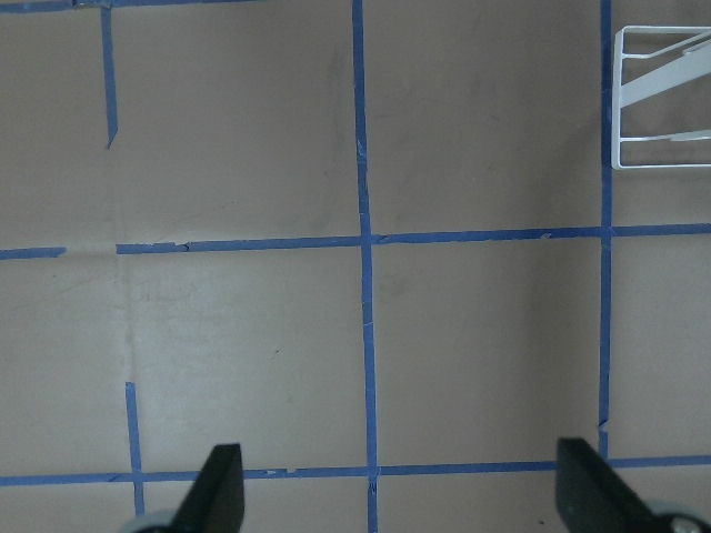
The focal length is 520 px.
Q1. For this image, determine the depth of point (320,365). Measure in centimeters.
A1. roughly 52.6 centimeters

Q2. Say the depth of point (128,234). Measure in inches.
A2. roughly 20.3 inches

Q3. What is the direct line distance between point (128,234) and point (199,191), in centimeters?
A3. roughly 8.4 centimeters

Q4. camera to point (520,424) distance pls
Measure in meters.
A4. roughly 0.529 meters

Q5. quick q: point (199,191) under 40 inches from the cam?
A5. yes

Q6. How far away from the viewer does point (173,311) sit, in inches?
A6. roughly 20.6 inches

